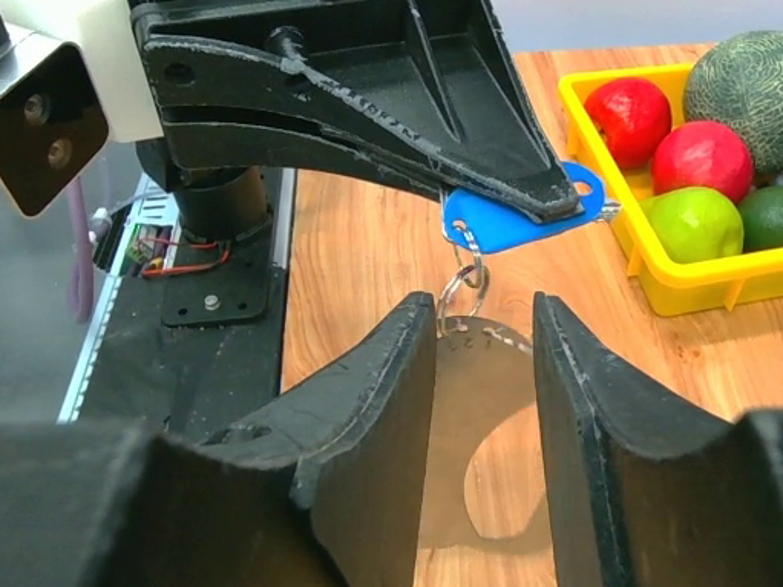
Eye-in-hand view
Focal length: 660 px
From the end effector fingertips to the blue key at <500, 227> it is 0.035 m.
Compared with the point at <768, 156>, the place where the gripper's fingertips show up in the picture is lower.
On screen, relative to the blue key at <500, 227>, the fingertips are lower.
